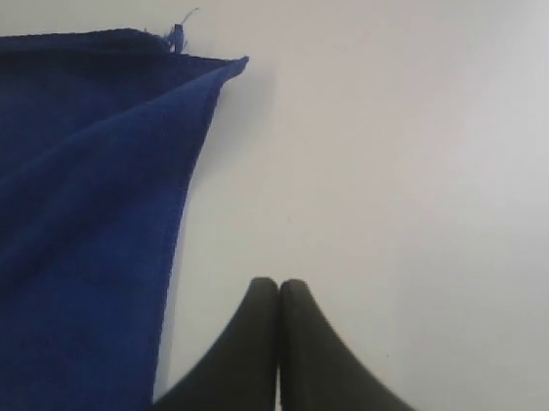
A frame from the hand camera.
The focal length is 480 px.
Query: What's the range from the camera to the point at [430, 297]?
A: 115 millimeters
B: 206 millimeters
Result: B: 206 millimeters
Query: What distance separates the point at [361, 295] from the camera?
A: 125 millimeters
B: 75 millimeters
C: 207 millimeters
D: 343 millimeters
Result: C: 207 millimeters
Query: Is the point at [426, 80] less than 200 millimeters away from where the picture was taken?
A: Yes
B: No
Result: B: No
Query: Measure the straight-line distance from the point at [430, 297] to the point at [327, 31].
A: 153 millimeters
B: 341 millimeters
C: 102 millimeters
D: 228 millimeters
Result: A: 153 millimeters
Query: How far away from the viewer does the point at [90, 94] sit?
A: 915 millimeters
B: 588 millimeters
C: 243 millimeters
D: 378 millimeters
Result: C: 243 millimeters
Query: Need to know the nearer one: the point at [65, 285] or the point at [319, 74].
A: the point at [319, 74]
B: the point at [65, 285]
Result: B: the point at [65, 285]
